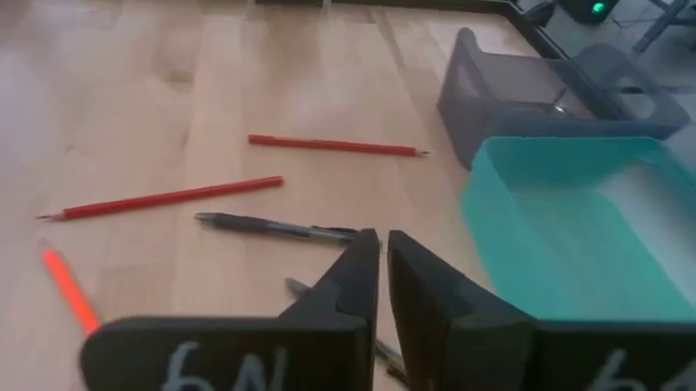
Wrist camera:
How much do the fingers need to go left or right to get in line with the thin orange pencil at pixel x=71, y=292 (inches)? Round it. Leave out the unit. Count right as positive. -7
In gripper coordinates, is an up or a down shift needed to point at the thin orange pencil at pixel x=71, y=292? down
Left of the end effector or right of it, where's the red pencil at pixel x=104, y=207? left
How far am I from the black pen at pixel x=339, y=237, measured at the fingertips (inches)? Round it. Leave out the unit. 7
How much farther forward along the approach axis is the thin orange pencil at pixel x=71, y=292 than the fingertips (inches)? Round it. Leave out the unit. 4
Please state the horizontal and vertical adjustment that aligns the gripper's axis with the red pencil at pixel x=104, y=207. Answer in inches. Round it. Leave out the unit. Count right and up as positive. [-8, -2]
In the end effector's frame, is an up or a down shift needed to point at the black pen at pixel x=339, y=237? down
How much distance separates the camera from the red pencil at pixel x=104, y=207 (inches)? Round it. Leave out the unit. 10
